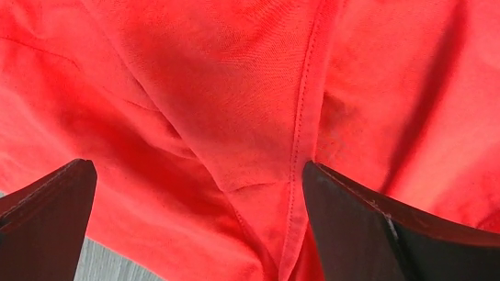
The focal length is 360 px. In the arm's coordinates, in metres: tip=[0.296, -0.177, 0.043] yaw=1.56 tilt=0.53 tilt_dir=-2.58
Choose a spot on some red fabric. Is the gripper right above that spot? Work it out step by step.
Red fabric: at (200, 49)
Going straight down, the gripper lands at: (207, 154)
Error right in the image ≈ -0.003 m
Error up in the image ≈ 0.047 m
Image right, in the arm's axes = (cos(yaw), sin(yaw)) = (cos(1.56), sin(1.56)) = (0.011, 1.000)
Image up, in the arm's axes = (-sin(yaw), cos(yaw)) = (-1.000, 0.011)
Move = error right · image right + error up · image up = -0.003 · (0.011, 1.000) + 0.047 · (-1.000, 0.011) = (-0.047, -0.002) m
New position = tip + move = (0.296, -0.177) + (-0.047, -0.002) = (0.249, -0.179) m
Distance to move = √((-0.047)² + (-0.002)²) = 0.047 m
Lined up (within 0.02 m)? 0.047 ≥ 0.02, so no
